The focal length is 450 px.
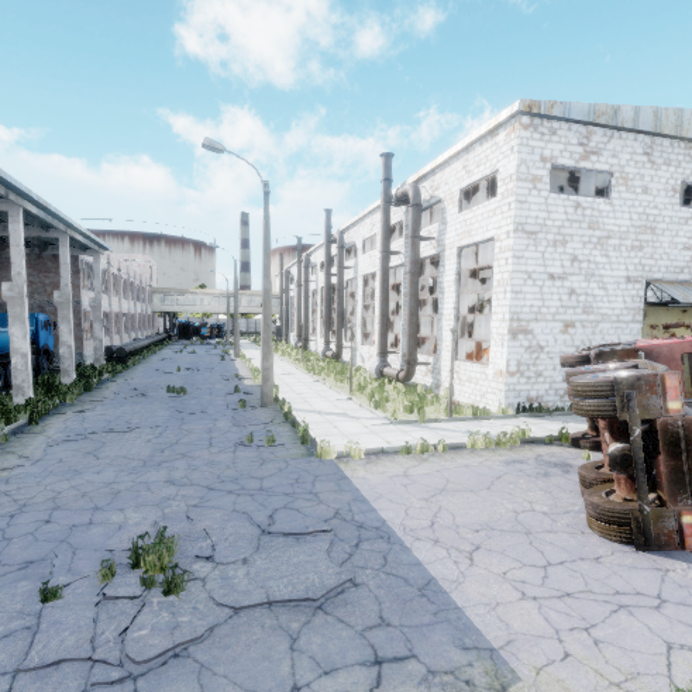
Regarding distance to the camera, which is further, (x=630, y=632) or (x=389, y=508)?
(x=389, y=508)

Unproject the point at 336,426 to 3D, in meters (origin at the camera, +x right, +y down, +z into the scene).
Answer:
(-0.34, 2.75, 15.11)

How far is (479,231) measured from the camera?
19031 mm

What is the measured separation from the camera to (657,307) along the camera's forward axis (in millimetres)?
18876

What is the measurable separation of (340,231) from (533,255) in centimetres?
2348

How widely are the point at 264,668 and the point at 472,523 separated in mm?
4625

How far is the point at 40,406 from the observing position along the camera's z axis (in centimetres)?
1713

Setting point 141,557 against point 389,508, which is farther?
point 389,508

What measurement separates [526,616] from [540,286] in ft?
46.8

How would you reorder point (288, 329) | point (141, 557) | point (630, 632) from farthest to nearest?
point (288, 329)
point (141, 557)
point (630, 632)

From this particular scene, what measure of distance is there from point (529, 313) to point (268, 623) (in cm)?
1525

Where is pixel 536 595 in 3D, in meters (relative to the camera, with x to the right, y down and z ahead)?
(2.49, 3.28, 5.79)

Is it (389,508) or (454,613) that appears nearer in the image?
(454,613)

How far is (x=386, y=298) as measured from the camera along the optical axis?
2656 centimetres

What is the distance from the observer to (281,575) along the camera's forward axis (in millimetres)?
6047

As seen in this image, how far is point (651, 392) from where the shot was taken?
6.93m

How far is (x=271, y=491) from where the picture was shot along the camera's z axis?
924cm

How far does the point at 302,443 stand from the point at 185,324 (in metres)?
67.8

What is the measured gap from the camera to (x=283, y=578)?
5.97m

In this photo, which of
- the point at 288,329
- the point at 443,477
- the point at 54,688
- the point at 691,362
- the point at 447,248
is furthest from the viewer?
the point at 288,329

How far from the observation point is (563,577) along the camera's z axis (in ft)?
20.4

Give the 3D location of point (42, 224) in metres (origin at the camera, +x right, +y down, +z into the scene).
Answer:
(-14.88, -5.89, 22.28)

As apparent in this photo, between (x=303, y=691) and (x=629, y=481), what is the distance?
20.1ft
